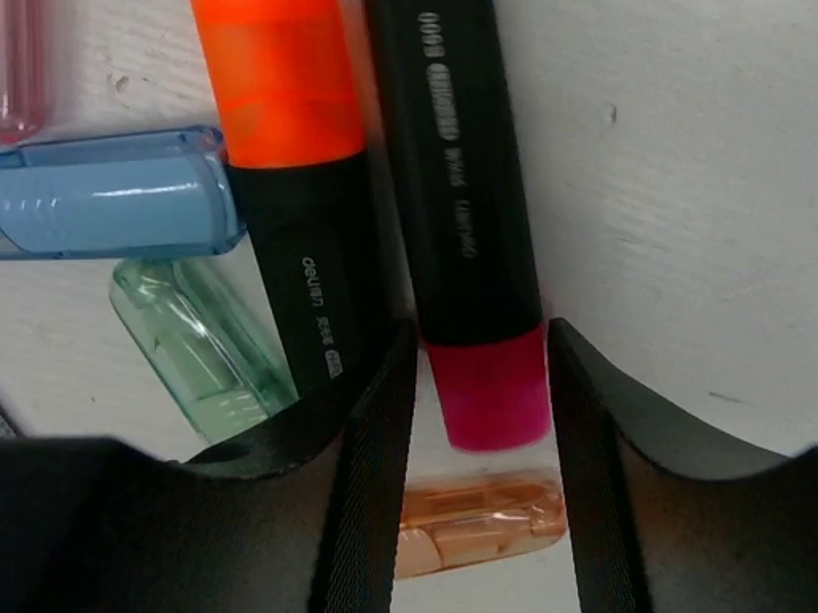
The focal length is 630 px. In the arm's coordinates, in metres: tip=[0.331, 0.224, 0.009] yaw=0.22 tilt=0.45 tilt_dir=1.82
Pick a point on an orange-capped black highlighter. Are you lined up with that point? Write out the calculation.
Orange-capped black highlighter: at (293, 167)
Where the gripper would land: (482, 315)
Gap right in the picture ≈ -0.036 m
Gap up in the picture ≈ 0.042 m
Picture right, in the arm's axes = (cos(yaw), sin(yaw)) = (cos(0.22), sin(0.22)) = (0.976, 0.218)
Picture up, in the arm's axes = (-sin(yaw), cos(yaw)) = (-0.218, 0.976)
Move = gap right × picture right + gap up × picture up = -0.036 × (0.976, 0.218) + 0.042 × (-0.218, 0.976) = (-0.044, 0.033) m
Goal = tip + move = (0.331, 0.224) + (-0.044, 0.033) = (0.287, 0.257) m
Length of the move = √((-0.044)² + 0.033²) = 0.055 m
Lined up (within 0.02 m)? 0.055 ≥ 0.02, so no
